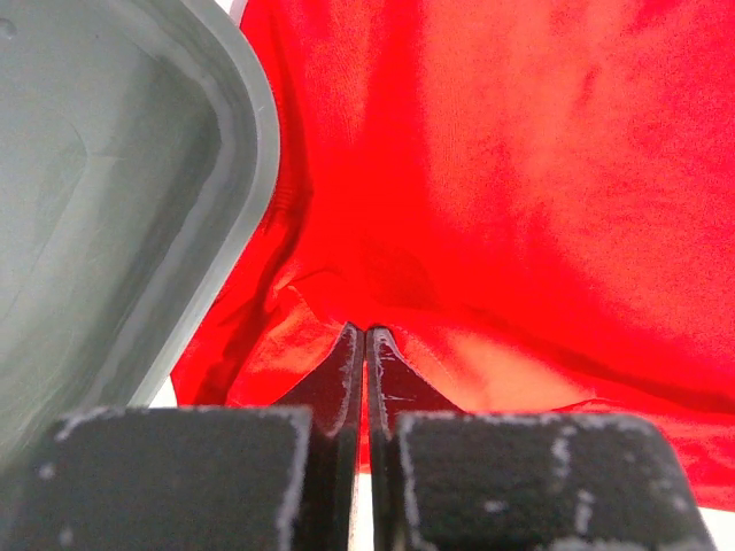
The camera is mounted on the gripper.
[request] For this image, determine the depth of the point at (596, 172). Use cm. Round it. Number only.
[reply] 26
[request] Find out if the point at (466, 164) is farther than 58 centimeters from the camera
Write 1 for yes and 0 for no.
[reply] 0
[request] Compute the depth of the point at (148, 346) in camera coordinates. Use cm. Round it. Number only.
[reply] 20
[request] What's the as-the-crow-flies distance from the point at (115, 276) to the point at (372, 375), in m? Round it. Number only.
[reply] 0.18
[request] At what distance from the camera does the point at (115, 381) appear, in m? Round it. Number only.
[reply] 0.23
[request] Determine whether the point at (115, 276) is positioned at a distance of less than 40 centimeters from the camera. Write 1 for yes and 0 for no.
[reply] 1
